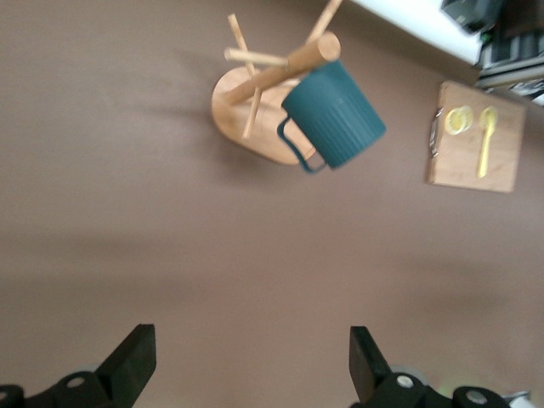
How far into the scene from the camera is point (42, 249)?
46.3 cm

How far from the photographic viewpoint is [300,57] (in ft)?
1.069

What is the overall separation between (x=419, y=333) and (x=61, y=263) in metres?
0.816

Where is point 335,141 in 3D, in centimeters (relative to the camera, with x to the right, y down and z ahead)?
(6.3, -6.9, 34.2)

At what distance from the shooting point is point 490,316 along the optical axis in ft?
3.214

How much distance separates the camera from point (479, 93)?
795 mm

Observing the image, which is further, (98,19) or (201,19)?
(201,19)

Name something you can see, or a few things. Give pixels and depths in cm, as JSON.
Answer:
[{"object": "cup", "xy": [332, 116], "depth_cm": 33.6}, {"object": "board", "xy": [501, 166], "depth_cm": 87.1}, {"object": "rack", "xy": [289, 64], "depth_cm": 34.5}]

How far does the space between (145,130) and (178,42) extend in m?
0.144

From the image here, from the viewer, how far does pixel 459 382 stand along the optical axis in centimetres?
95.4

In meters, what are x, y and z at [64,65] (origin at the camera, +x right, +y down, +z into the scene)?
(-0.287, -0.193, 0.444)

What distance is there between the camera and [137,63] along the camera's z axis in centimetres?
48.2

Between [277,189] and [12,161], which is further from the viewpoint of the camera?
[277,189]

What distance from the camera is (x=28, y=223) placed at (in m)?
0.451

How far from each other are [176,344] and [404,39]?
0.753m

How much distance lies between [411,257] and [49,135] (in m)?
0.762

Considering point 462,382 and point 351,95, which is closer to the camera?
point 351,95

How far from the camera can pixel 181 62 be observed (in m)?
0.509
